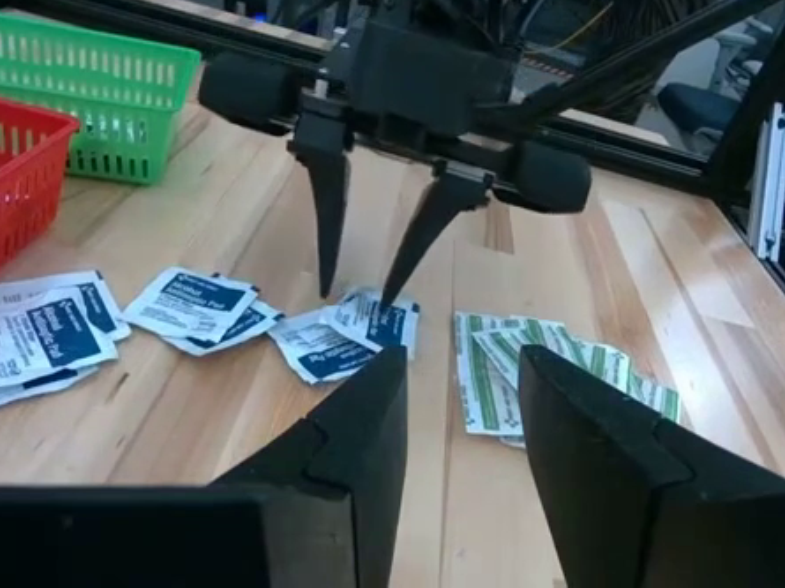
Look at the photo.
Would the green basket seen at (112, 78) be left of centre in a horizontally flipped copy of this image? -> No.
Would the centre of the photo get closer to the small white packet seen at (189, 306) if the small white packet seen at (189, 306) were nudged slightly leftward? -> No.
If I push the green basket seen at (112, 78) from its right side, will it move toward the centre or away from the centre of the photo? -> Away from the centre.
